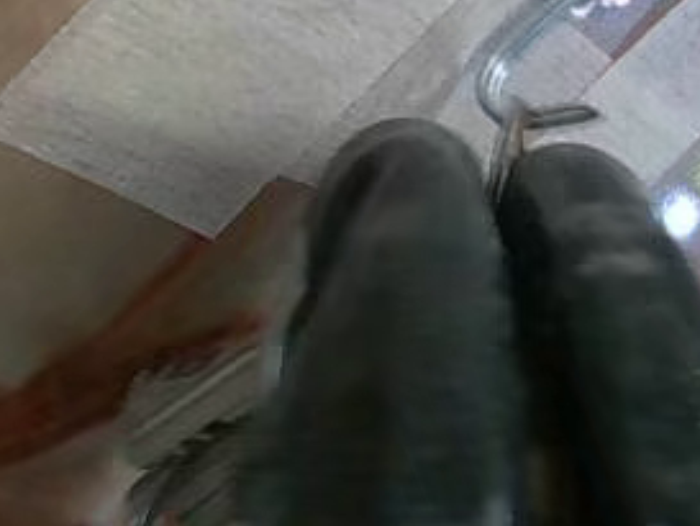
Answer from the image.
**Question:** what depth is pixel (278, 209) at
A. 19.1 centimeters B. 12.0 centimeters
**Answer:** B. 12.0 centimeters

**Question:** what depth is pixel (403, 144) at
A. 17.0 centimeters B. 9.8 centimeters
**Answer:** B. 9.8 centimeters

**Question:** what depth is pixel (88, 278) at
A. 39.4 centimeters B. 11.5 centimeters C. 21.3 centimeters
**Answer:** B. 11.5 centimeters

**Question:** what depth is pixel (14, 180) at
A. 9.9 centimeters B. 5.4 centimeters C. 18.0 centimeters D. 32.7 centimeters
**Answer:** A. 9.9 centimeters

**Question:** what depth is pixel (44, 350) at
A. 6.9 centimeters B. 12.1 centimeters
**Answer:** B. 12.1 centimeters

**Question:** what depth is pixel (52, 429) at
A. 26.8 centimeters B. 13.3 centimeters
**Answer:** B. 13.3 centimeters

